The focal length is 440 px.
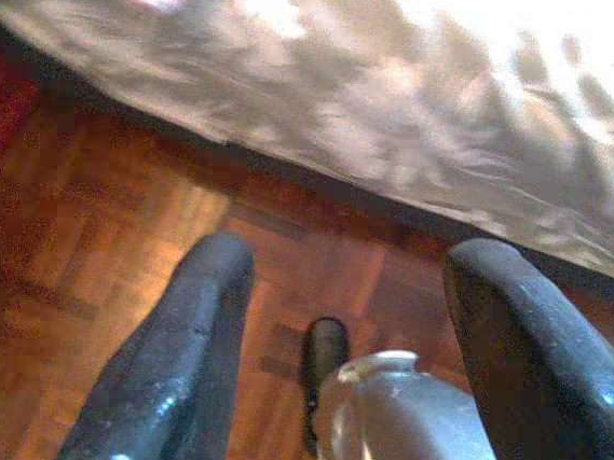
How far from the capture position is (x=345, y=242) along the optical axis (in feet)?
2.292

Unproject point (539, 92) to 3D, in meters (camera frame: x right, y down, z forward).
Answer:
(0.158, -0.094, 0.291)

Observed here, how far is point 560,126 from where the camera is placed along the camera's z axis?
29.8 cm

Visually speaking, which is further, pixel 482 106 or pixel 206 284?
pixel 482 106

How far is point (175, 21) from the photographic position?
310 millimetres

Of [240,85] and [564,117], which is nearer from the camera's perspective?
[564,117]

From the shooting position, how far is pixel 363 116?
1.123 feet

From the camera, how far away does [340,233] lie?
70.0 centimetres

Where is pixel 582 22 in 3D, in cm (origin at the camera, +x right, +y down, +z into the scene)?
(18.3, -13.9, 28.3)

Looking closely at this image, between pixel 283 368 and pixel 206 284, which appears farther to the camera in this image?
pixel 283 368

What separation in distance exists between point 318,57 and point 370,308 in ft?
1.508

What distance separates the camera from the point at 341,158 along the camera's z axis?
1.374 feet

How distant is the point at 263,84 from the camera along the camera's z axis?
34.6 cm

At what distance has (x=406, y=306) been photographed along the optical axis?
27.19 inches

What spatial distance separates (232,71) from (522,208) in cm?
28.9

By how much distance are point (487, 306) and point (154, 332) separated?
5.9 cm
